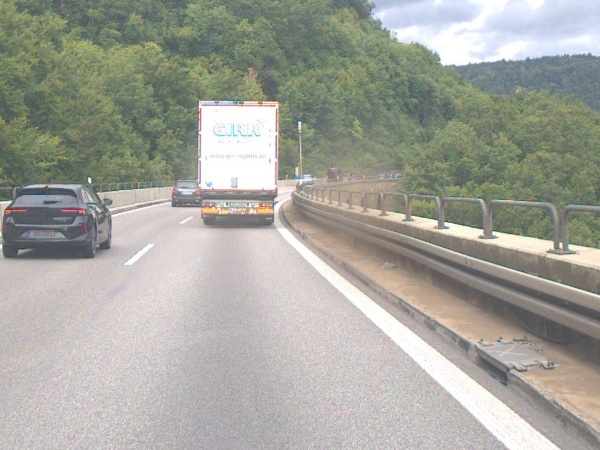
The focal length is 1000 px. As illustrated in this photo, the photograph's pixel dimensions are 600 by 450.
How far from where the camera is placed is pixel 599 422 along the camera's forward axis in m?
6.02

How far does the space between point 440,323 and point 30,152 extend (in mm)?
33949

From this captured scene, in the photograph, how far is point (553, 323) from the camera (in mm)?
8705

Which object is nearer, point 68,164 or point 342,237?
point 342,237

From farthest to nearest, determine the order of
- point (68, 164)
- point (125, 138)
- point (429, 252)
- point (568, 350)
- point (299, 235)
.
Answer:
point (125, 138) > point (68, 164) > point (299, 235) > point (429, 252) > point (568, 350)

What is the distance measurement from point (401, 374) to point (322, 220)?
21341 mm

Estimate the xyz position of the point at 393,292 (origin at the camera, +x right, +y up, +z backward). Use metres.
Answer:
(1.19, -0.83, -12.95)

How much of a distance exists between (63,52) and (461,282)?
189ft

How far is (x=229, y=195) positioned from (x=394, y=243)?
19272mm

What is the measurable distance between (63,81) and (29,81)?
37.2 feet

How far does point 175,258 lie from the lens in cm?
1937

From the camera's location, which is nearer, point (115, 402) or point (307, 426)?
point (307, 426)

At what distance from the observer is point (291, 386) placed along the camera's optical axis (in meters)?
7.43

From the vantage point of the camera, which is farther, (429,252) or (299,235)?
(299,235)

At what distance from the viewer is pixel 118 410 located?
21.6ft

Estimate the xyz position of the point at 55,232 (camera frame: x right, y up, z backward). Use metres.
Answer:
(-4.30, -0.13, -17.41)

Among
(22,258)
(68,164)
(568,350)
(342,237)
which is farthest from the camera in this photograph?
(68,164)

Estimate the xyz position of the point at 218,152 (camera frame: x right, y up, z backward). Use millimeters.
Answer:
(-2541, 2154, -30979)

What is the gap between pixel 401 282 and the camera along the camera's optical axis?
1364cm

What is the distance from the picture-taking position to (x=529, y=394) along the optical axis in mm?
7215

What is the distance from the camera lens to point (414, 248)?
45.9 feet

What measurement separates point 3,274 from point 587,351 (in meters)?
10.4

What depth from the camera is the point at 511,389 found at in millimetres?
7433
